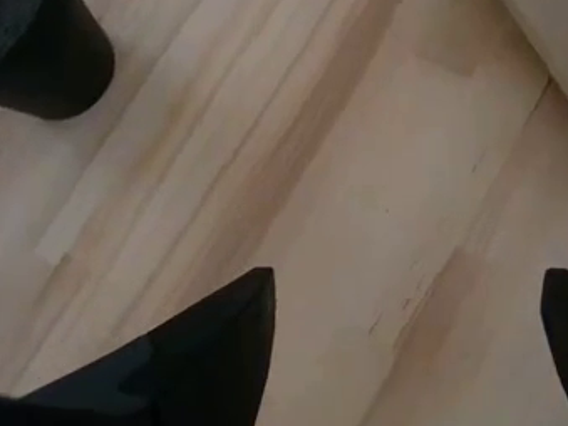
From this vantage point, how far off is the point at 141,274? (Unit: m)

Roughly 0.381 meters

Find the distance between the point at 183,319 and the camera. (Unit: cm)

Roughly 8.4 centimeters

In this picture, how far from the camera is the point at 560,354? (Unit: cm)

Roughly 9.3 centimeters

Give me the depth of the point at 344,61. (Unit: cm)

Roughly 37.8 centimeters

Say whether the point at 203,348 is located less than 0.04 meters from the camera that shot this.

Nope

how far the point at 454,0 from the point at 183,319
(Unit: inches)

Roughly 13.9 inches

